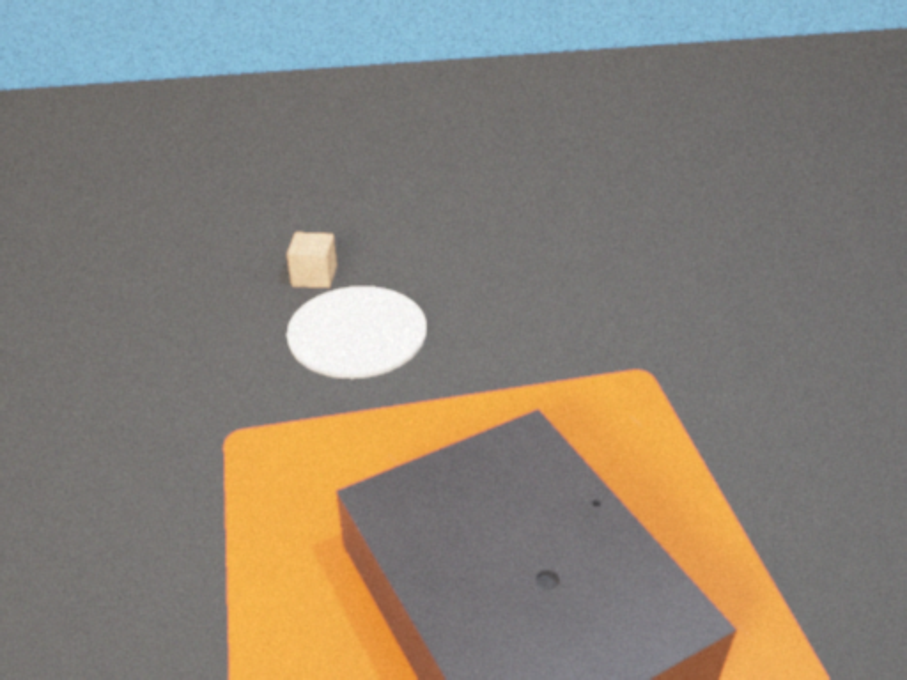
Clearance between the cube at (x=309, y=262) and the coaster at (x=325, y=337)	12 millimetres
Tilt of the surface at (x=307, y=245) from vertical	89°
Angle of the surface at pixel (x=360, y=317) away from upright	90°
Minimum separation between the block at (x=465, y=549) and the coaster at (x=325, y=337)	128 millimetres
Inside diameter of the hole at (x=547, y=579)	12 millimetres
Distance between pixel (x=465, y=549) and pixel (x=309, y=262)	325 millimetres
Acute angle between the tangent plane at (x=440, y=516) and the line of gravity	90°
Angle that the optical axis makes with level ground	40°
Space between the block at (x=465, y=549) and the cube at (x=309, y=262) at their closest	243 millimetres
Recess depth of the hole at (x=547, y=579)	4 millimetres
